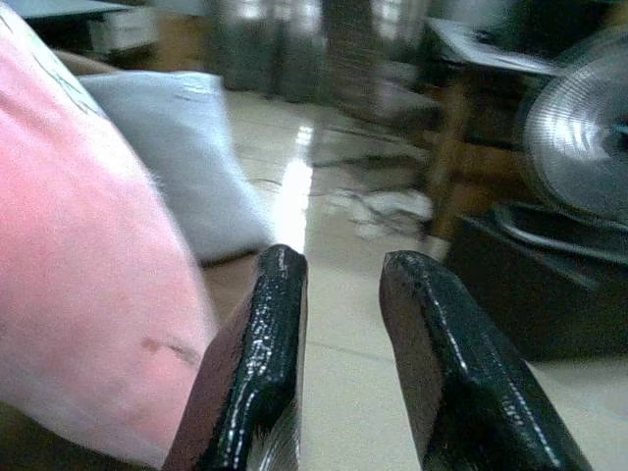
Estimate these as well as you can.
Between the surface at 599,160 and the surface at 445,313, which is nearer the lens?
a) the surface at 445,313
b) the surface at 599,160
a
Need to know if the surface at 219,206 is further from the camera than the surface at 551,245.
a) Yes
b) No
b
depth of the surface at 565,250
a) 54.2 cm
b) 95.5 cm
b
